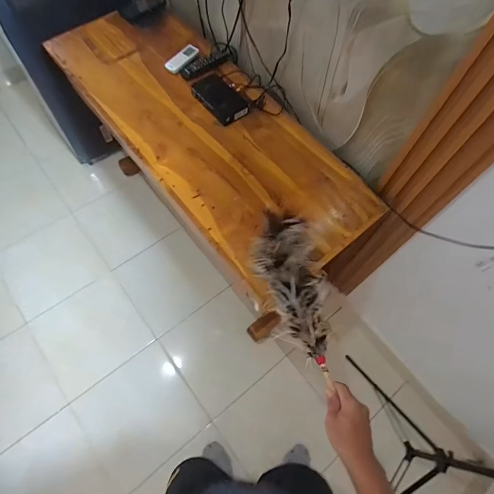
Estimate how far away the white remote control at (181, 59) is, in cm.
105.1
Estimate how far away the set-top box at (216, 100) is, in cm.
98.3
